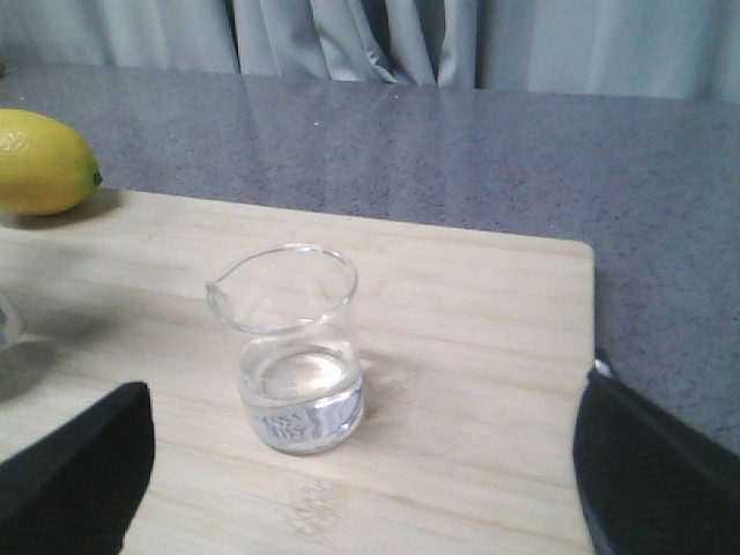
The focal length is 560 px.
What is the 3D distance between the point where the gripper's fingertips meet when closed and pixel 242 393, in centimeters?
8.9

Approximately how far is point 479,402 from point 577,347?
53mm

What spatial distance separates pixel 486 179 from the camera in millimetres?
414

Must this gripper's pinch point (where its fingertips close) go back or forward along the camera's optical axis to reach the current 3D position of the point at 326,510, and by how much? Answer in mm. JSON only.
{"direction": "forward", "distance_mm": 62}

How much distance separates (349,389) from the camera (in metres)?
0.20

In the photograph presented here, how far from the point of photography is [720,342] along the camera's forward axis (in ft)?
0.85

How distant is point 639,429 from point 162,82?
687 mm

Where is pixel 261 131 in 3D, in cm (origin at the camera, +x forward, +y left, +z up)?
(52.1, 10.3, 12.3)

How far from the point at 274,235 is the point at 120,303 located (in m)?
0.09

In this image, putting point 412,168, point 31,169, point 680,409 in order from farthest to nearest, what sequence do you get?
point 412,168
point 31,169
point 680,409

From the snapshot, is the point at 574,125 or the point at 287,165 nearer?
the point at 287,165

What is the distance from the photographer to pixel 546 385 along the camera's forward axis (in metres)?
0.22

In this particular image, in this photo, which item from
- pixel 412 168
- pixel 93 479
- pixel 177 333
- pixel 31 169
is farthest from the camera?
pixel 412 168

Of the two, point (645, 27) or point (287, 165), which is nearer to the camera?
point (287, 165)

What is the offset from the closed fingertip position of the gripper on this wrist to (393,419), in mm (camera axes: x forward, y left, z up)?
(91, -6, -25)

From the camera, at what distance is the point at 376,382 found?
225 mm

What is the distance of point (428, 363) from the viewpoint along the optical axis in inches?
9.12

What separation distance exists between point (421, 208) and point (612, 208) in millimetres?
123

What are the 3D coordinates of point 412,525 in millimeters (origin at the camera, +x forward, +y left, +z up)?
(173, -12, -79)

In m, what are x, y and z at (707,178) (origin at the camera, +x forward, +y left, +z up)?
(0.395, -0.230, 0.060)

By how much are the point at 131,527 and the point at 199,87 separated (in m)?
0.56

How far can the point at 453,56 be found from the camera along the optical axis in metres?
0.58

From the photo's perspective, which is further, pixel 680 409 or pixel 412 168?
pixel 412 168

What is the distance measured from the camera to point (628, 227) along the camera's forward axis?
347 mm

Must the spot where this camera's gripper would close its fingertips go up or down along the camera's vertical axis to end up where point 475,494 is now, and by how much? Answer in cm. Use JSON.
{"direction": "down", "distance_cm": 4.1}

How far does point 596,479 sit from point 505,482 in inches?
3.09

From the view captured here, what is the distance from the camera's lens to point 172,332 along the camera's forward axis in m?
0.26
